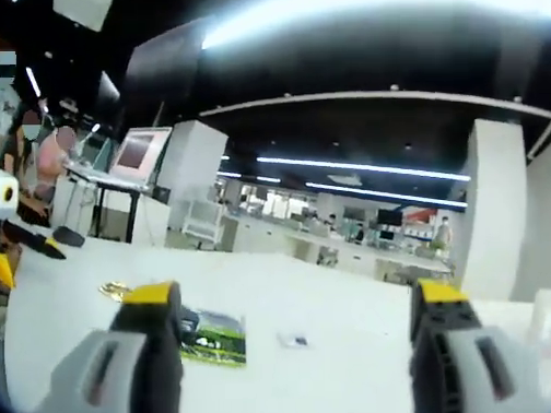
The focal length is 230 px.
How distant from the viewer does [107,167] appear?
1.24m

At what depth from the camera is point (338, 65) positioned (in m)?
2.21

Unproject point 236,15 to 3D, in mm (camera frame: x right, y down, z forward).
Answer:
(-443, -1890, 1689)

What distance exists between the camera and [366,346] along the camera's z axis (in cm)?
35.3

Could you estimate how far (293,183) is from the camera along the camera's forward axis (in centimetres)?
498.9

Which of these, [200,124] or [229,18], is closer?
[229,18]

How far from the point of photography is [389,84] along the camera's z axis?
7.112 ft

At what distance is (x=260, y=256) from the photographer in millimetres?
1145

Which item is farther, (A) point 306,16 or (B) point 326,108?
(B) point 326,108

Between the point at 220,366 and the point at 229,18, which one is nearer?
the point at 220,366

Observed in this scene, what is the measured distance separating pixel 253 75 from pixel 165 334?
11.279ft

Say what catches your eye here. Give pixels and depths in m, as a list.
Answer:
- green packet (213, 337): 0.305 m

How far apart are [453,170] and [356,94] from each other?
2587 millimetres

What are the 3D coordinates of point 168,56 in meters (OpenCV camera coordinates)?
(-0.445, -0.584, 0.701)

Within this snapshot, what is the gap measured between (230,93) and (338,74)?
6.503ft

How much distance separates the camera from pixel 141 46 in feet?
2.68

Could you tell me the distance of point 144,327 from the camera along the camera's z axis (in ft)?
0.23

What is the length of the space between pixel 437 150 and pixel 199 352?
4057 millimetres
